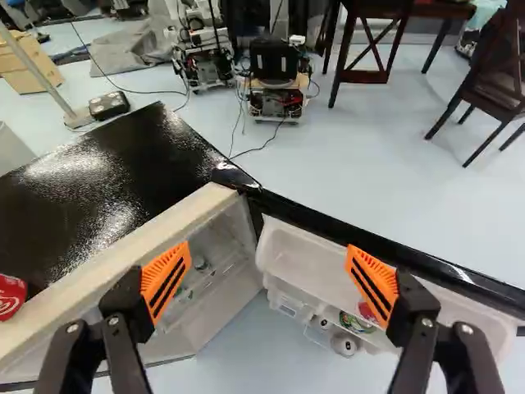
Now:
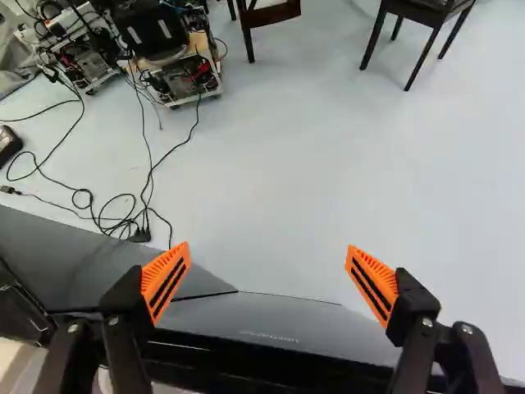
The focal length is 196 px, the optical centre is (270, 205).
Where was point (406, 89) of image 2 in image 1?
[464, 166]
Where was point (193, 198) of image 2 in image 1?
hidden
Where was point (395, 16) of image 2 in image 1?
[468, 105]
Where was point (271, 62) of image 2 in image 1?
[347, 112]
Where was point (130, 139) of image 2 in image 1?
[215, 133]
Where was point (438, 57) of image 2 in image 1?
[499, 149]
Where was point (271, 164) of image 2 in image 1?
[326, 188]
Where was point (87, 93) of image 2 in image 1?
[194, 91]
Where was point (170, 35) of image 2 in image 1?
[285, 69]
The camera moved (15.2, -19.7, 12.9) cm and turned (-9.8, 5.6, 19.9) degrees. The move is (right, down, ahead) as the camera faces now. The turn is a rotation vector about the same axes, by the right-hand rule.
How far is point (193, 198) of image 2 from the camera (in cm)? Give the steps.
Match in image 1: hidden, so can't triangulate
Depth by eye: about 117.7 cm
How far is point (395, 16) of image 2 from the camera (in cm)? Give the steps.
Match in image 1: (468, 105)
Lens distortion: too large to triangulate
Depth by eye: about 161.9 cm
